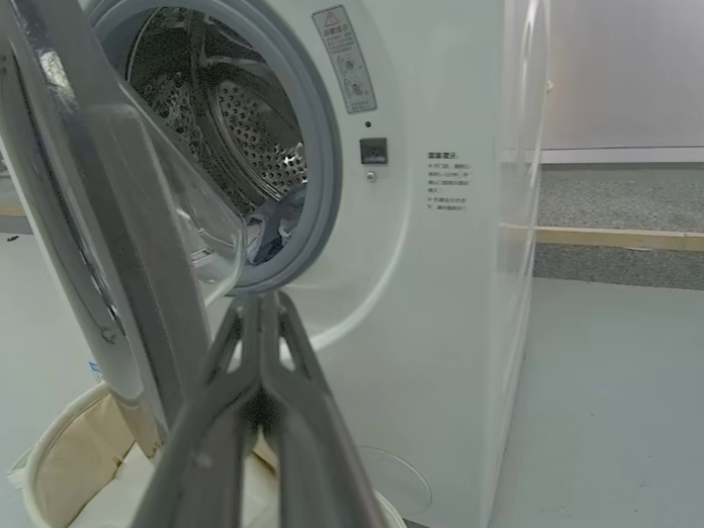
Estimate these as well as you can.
> Is it the case that the point at [654, 26] is closer to the camera than the point at [379, 340]? Yes or no?
No
> Tell me the distance from the camera to the basket at pixel [63, 468].
About 554 mm
> Note to self: check how much farther the point at [50, 382] is from the camera than the point at [511, 338].
About 321 mm
> What depth does the camera see the point at [630, 98] at?
About 1196 mm
> Please compute the straight-line distance between the point at [441, 387] and the basket at pixel [63, 468].
About 450 mm
> Give me the range from the camera to the point at [441, 387].
About 507 mm
> please estimate depth for the point at [633, 13]
About 1107 mm
